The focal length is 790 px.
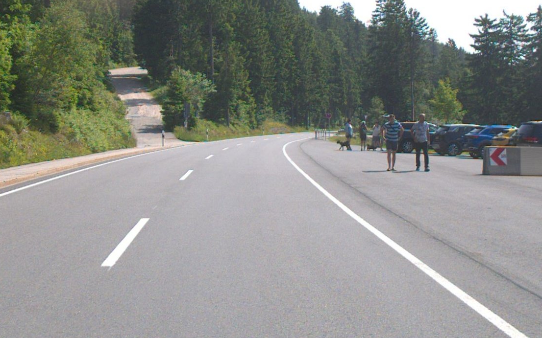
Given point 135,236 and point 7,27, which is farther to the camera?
point 7,27

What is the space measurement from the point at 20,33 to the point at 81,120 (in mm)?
5653

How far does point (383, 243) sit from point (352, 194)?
6.65 metres

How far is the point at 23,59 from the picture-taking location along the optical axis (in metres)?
37.2

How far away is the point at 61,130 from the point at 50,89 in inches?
111

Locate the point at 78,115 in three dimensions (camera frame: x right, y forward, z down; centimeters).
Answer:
(-1106, 4491, -294)

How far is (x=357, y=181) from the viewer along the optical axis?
66.5 feet

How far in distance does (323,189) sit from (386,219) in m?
5.49

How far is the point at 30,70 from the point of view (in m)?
37.4

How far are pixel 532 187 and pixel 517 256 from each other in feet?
32.6

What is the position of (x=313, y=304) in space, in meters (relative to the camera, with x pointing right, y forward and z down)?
(0.36, 6.74, 1.08)

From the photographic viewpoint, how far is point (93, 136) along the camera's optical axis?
42382 mm

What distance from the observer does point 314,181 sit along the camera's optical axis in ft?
66.4

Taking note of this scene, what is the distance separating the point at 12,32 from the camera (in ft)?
121

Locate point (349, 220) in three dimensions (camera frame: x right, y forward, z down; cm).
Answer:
(121, 1235, 76)

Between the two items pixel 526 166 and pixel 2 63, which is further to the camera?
pixel 2 63

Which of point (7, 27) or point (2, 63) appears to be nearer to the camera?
point (2, 63)

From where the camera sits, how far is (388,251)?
9644mm

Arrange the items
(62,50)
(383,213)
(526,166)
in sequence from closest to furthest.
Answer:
(383,213) < (526,166) < (62,50)

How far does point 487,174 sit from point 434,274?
15962 millimetres

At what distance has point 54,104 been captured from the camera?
43.3 metres

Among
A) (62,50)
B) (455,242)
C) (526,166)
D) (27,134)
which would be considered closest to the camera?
(455,242)

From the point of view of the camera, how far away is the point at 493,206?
14730mm
